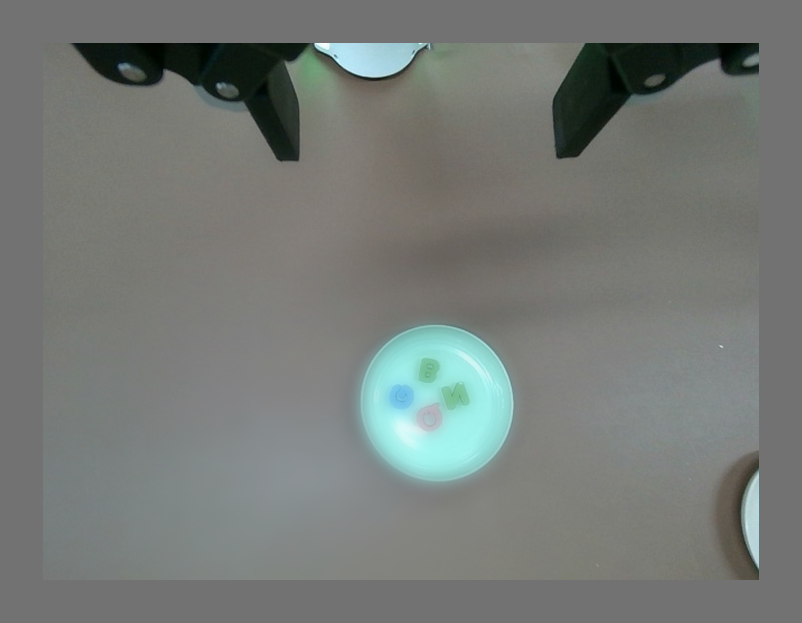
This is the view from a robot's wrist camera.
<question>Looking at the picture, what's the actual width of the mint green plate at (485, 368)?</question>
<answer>Approximately 200 mm.</answer>
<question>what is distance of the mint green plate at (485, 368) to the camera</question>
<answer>Approximately 585 mm.</answer>
